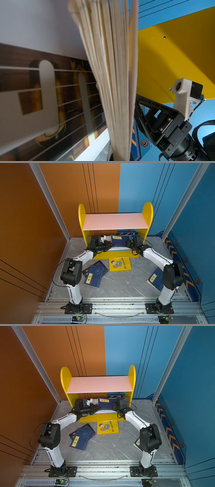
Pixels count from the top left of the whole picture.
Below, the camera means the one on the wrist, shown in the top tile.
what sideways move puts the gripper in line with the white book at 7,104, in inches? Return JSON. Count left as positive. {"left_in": 2.3}
